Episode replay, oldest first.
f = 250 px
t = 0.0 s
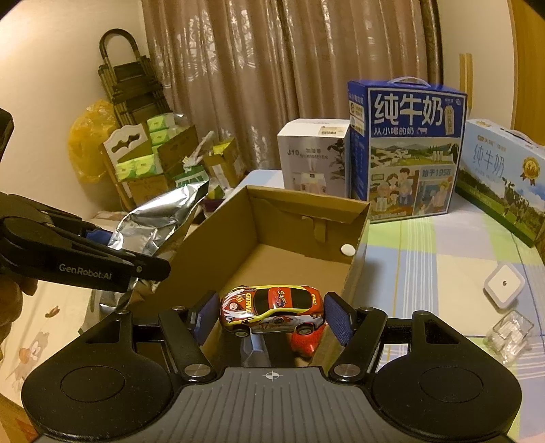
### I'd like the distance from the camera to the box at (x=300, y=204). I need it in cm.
39.1

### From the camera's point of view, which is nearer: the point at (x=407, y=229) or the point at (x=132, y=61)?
point at (x=407, y=229)

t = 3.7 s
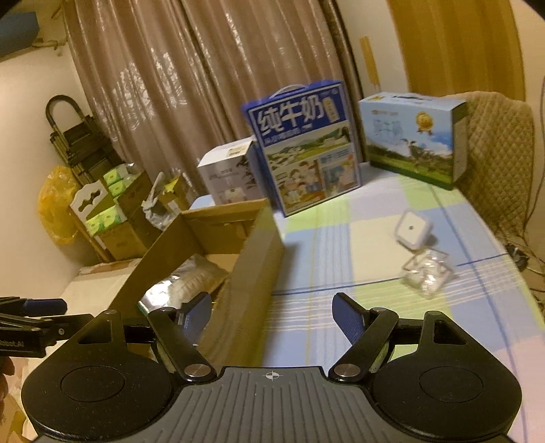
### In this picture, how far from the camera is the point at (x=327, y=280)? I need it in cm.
43.7

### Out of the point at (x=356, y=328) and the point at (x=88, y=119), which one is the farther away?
point at (x=88, y=119)

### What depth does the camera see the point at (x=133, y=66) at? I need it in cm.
124.4

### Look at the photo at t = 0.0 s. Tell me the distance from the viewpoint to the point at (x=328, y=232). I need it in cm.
39.9

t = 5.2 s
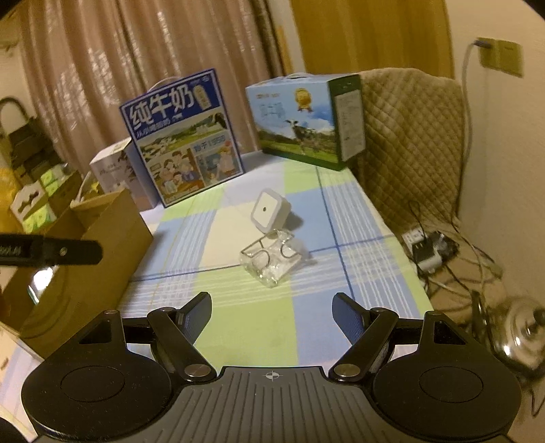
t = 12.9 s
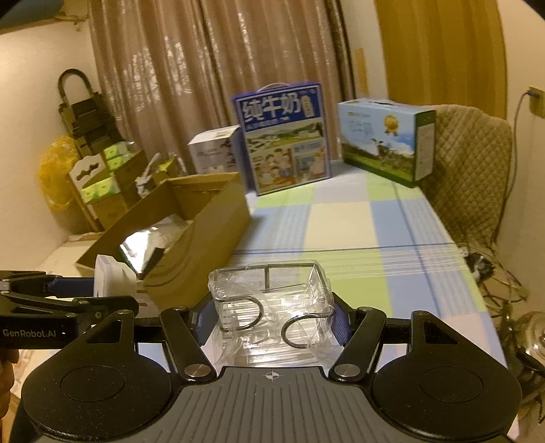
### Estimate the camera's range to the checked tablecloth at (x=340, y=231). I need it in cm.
51.4

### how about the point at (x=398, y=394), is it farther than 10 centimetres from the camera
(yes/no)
no

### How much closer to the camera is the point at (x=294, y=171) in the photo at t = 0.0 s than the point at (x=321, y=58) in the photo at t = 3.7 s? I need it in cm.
66.1

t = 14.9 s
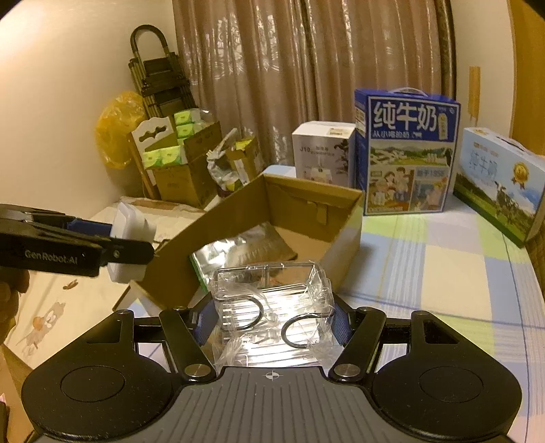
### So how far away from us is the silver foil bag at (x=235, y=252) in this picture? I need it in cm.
40.2

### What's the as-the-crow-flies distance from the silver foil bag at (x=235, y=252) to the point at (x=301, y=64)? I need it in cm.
137.7

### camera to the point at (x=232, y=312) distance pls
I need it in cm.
13.0

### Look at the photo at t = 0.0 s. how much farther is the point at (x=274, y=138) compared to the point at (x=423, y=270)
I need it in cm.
120.3

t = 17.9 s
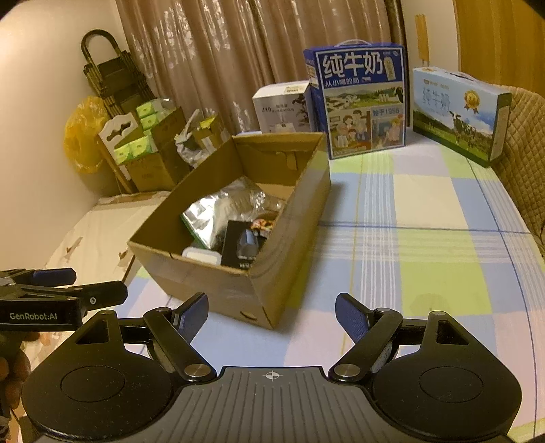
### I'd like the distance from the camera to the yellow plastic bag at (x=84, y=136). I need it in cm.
110.7

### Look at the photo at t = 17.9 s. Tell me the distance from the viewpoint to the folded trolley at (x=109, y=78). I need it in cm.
128.7

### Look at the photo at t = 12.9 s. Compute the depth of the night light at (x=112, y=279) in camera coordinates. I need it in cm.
16.8

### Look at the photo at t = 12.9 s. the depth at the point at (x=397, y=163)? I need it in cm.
60.1

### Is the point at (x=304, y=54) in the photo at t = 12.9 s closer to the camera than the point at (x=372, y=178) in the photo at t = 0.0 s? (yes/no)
no

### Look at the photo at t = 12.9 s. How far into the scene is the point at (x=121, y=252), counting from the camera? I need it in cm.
46.1

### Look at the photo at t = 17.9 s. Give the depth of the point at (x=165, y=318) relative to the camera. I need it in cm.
8.5

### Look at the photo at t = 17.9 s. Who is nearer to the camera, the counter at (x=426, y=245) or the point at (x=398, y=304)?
point at (x=398, y=304)

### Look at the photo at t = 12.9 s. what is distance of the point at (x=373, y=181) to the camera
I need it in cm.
66.3

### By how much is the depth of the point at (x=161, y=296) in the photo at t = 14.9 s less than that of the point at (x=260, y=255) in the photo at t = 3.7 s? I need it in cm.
5.8

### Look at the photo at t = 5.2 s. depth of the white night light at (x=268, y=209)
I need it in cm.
40.7

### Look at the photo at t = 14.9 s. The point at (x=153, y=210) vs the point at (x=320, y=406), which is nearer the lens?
point at (x=320, y=406)

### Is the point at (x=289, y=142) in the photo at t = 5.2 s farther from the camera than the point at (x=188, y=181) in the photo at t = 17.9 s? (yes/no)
yes

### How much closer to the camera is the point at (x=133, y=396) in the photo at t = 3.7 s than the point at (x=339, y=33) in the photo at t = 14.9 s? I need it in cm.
104.2

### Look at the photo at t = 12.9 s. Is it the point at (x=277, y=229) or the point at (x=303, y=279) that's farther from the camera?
point at (x=277, y=229)

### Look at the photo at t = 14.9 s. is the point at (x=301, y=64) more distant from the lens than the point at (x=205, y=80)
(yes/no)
no

